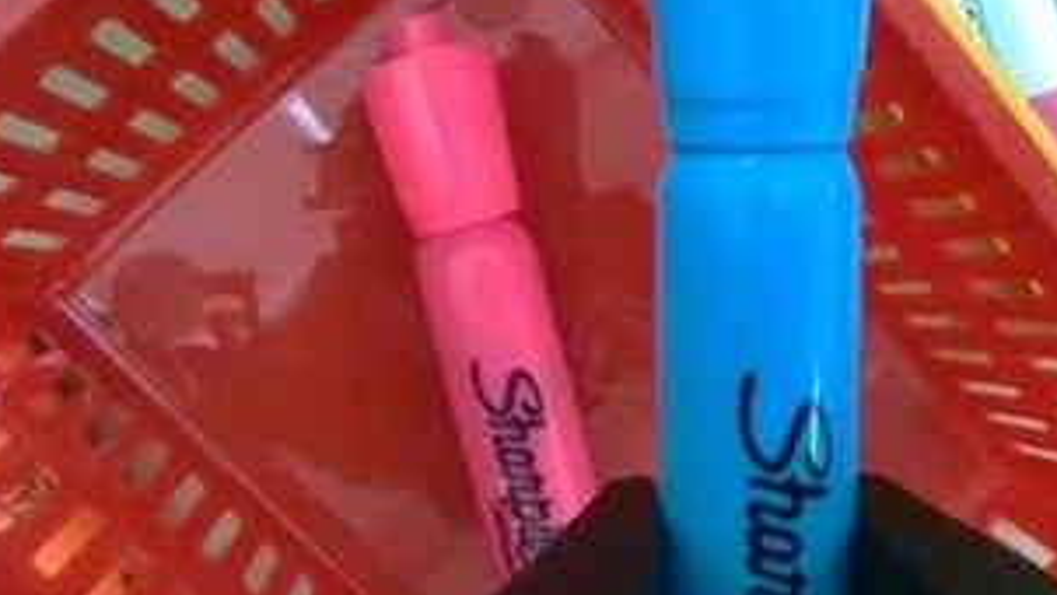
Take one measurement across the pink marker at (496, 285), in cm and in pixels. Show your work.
Real span ≈ 1.7 cm
Edges: (424, 304), (540, 275)
Apparent span = sqrt((540 - 424)^2 + (304 - 275)^2) = 120 px
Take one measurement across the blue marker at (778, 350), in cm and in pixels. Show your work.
Real span ≈ 1.5 cm
Edges: (659, 350), (855, 350)
Apparent span = 855 - 659 = 196 px
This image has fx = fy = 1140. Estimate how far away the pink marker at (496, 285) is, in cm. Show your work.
Distance = focal length * real span / apparent span = 1140 * 1.7 / 120 = 16.1 cm
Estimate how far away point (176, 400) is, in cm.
16.7
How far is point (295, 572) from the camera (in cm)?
16.6
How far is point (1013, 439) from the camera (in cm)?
17.6
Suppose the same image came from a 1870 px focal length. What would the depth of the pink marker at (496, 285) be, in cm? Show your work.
Distance = focal length * real span / apparent span = 1870 * 1.7 / 120 = 26.5 cm
